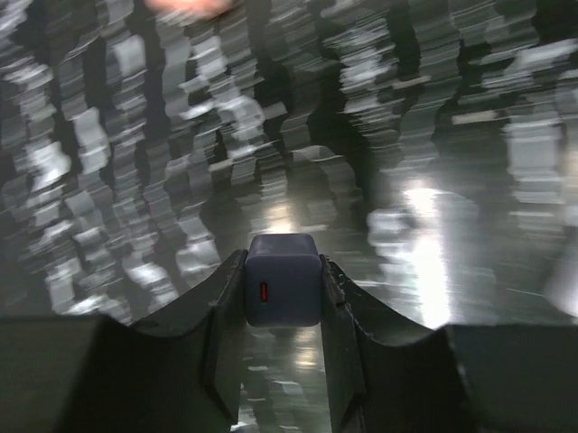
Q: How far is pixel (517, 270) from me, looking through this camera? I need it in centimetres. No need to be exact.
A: 25 centimeters
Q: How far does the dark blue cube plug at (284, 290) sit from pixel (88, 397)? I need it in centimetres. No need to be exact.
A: 9 centimeters
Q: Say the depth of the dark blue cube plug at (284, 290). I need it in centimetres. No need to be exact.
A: 12 centimeters
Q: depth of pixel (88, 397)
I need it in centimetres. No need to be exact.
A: 3 centimeters
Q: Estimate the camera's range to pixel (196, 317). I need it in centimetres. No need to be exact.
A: 8 centimeters
